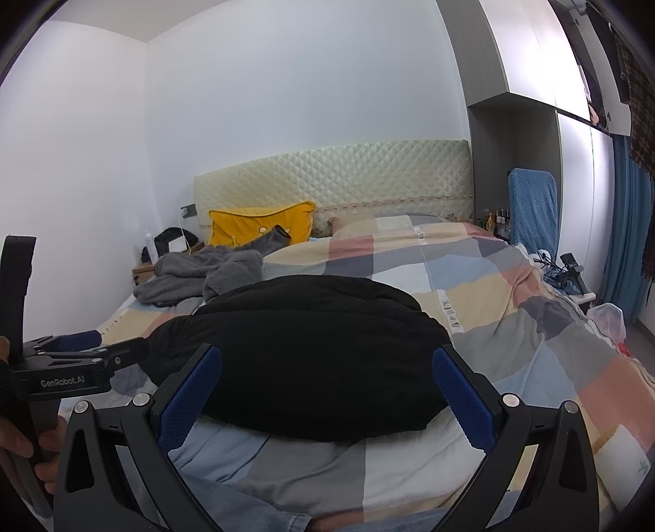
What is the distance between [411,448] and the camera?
0.28 meters

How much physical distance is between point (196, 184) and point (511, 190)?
71.85 inches

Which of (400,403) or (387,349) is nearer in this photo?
(400,403)

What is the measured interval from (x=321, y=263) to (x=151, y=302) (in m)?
0.73

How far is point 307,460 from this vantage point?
0.28 m

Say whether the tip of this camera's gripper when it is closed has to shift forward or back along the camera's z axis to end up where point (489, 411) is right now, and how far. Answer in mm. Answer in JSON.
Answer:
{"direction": "back", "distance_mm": 67}

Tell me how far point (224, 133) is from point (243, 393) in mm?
1619

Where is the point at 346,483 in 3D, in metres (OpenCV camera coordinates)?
(0.029, 0.274, 0.242)

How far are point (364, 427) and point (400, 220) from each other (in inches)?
42.49

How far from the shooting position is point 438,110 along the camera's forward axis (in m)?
1.20

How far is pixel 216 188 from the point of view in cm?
143.3

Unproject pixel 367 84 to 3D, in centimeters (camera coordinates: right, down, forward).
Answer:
(25.6, -113.1, 119.0)

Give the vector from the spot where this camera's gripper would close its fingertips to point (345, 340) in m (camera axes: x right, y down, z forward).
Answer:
(0.028, 0.056, 0.209)

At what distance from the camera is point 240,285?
2.678 feet

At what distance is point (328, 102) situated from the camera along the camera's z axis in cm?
126.0

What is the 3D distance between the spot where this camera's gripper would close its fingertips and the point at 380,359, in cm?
22.0

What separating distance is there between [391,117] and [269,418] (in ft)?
5.10

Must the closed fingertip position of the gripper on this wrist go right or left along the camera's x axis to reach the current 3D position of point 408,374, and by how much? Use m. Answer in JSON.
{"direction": "right", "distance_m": 0.111}

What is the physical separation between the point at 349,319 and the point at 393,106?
1421 mm

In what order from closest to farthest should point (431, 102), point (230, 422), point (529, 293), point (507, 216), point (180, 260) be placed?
1. point (230, 422)
2. point (529, 293)
3. point (180, 260)
4. point (431, 102)
5. point (507, 216)

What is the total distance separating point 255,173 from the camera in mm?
1382

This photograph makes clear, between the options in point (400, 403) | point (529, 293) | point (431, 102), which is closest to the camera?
point (400, 403)

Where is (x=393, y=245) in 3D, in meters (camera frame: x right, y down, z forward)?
(0.282, -0.113, 1.011)

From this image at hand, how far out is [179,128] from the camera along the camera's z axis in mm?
1370

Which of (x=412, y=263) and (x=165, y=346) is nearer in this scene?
(x=165, y=346)

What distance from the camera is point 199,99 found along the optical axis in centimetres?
127.9

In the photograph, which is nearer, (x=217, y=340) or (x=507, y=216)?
(x=217, y=340)
